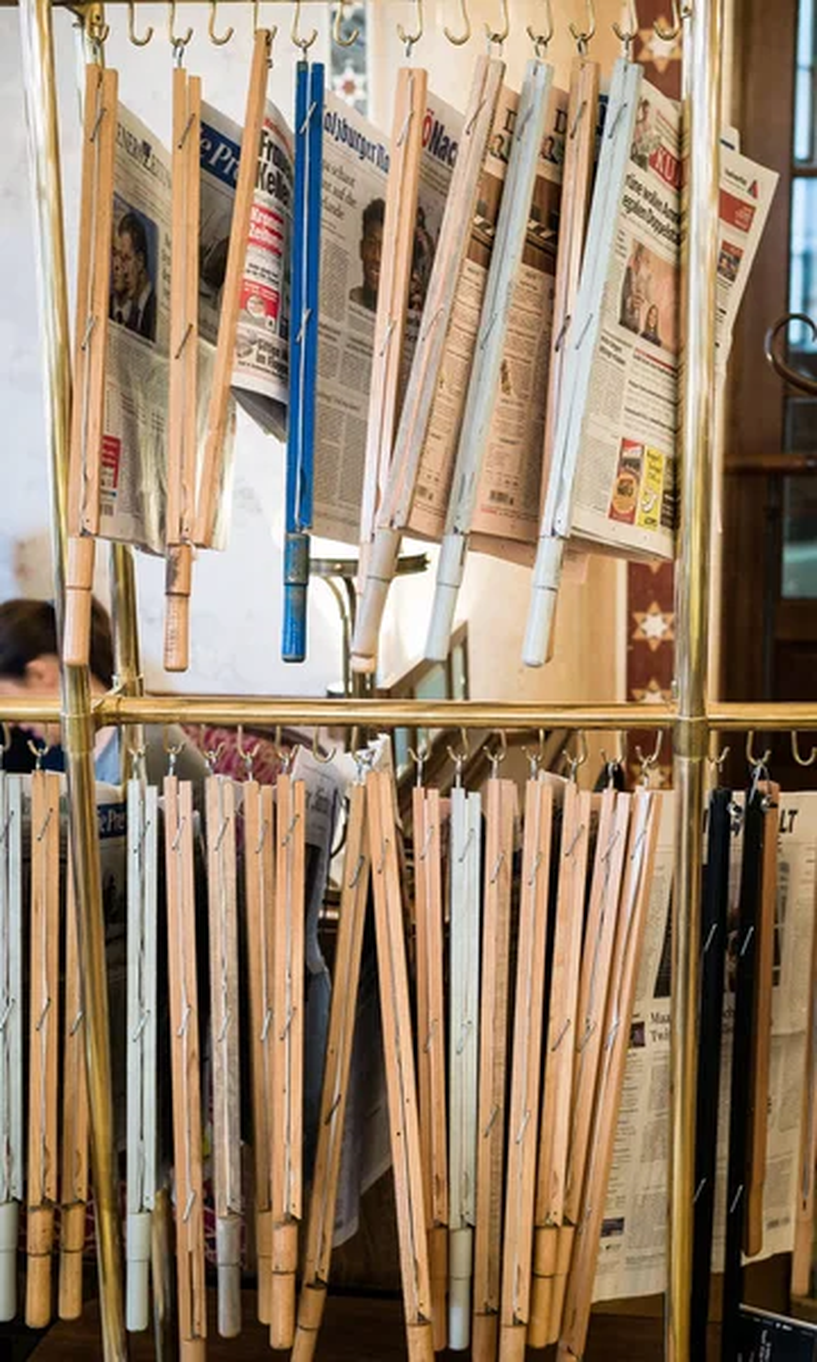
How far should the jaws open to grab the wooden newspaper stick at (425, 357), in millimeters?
24 millimeters
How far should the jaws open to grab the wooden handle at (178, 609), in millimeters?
24 millimeters
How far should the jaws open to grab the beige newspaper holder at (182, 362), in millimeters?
24 millimeters
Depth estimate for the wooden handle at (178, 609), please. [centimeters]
239.0 centimeters
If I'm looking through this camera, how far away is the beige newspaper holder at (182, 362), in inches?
92.3 inches
